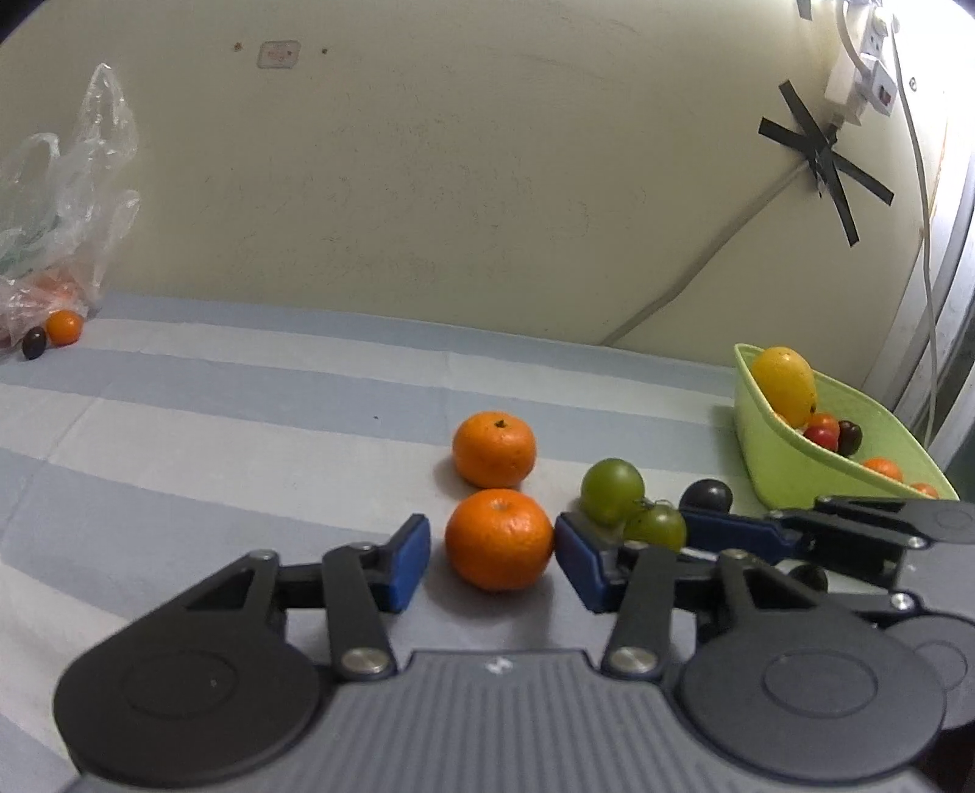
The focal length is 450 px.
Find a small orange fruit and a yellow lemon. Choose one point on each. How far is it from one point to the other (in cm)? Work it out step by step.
Small orange fruit: pixel (499, 538), depth ~ 14.3 cm
Yellow lemon: pixel (783, 376), depth ~ 27.1 cm
Difference in the image plane ~ 21.1 cm
Depth difference = 27.1 - 14.3 = 12.8 cm
Distance = sqrt(difference in the image plane**2 + depth difference**2) = sqrt(21.1**2 + 12.8**2) = 24.7 cm
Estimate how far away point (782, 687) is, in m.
0.045
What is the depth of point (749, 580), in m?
0.084
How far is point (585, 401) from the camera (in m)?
0.298
